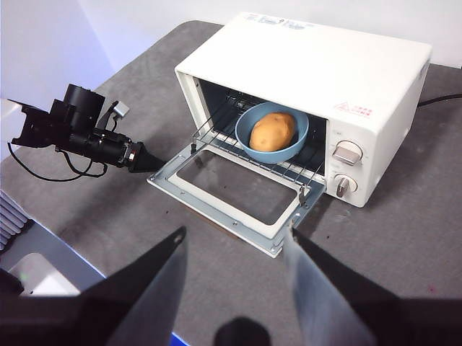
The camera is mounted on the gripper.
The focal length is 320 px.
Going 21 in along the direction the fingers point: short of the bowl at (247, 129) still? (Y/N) N
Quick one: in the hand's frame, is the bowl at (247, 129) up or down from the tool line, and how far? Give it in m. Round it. It's 0.06 m down.
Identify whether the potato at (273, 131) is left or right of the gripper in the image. I'd say right.
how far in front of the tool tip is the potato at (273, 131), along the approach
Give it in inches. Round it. The potato at (273, 131) is 15 in ahead.
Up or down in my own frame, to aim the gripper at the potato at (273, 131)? Shift down.
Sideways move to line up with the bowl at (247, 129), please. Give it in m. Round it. 0.02 m right, more or less.
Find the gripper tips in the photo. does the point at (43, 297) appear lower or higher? In the photo, the point at (43, 297) appears lower than the gripper tips.
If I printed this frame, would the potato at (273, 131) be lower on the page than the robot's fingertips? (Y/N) N.
